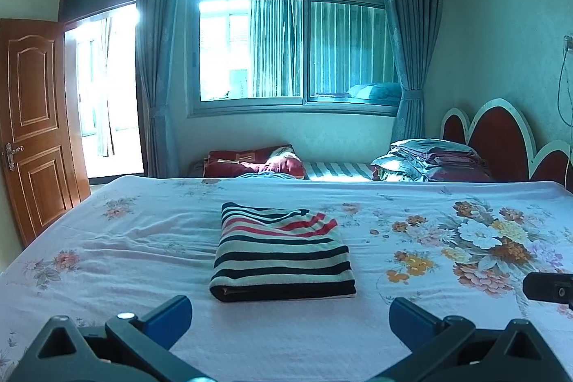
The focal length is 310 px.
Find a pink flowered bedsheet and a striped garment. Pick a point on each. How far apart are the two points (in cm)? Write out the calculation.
Pink flowered bedsheet: at (116, 252), depth: about 53.5 cm
Striped garment: at (283, 254), depth: about 49.5 cm
Difference in the image plane: about 33.8 cm
Depth difference = 53.5 - 49.5 = 4.0 cm
Total distance = sqrt(difference in the image plane^2 + depth difference^2) = sqrt(33.8^2 + 4.0^2) = 34.0 cm
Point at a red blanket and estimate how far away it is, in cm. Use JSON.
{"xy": [254, 160], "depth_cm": 201.9}
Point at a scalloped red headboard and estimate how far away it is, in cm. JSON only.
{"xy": [499, 142], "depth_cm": 153.7}
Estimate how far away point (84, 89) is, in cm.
323.8
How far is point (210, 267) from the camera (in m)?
0.526
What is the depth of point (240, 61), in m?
2.096
